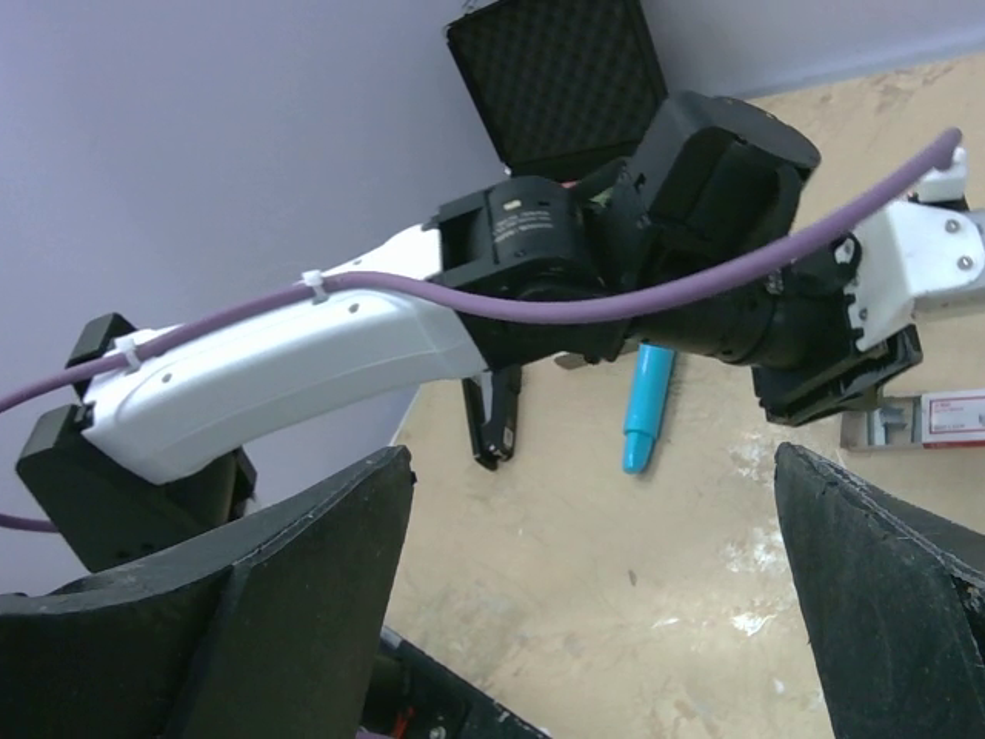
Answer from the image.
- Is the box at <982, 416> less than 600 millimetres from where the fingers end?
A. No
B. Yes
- B.
